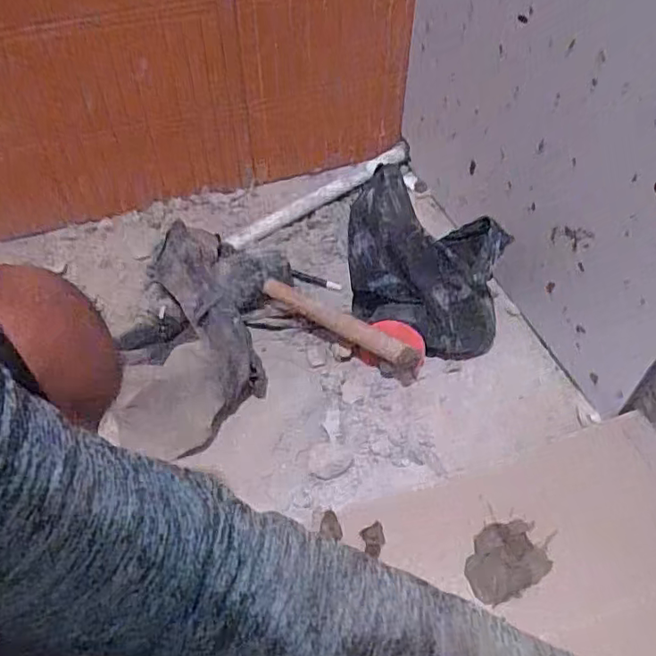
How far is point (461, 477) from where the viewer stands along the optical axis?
2.122 feet

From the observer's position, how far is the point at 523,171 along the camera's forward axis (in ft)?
2.463

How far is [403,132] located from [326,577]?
0.825 meters

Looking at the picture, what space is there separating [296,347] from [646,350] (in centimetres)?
40.2

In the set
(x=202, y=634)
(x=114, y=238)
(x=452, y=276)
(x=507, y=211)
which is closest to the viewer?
(x=202, y=634)

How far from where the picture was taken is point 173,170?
1187 millimetres

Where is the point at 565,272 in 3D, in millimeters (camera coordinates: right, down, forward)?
(276, -63, 715)

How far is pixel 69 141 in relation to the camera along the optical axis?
94.0cm

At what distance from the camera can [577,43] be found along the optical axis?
24.17 inches

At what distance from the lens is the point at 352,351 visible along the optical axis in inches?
29.68

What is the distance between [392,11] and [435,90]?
12.7 centimetres

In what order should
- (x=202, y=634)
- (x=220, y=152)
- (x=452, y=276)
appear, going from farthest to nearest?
(x=220, y=152) > (x=452, y=276) > (x=202, y=634)

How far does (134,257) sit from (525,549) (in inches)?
25.43

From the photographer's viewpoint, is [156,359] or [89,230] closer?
[156,359]

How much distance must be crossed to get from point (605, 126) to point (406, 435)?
1.241 feet

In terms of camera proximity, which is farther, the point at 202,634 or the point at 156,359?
the point at 156,359

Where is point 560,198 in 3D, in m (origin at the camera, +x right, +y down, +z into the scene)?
(0.263, -0.146, 0.701)

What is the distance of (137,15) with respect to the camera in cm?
73.7

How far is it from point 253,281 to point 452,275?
252 mm

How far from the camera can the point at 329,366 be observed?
76.9cm

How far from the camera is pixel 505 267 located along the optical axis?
0.810 meters

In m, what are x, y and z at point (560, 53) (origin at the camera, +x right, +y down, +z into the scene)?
(0.239, -0.281, 0.641)
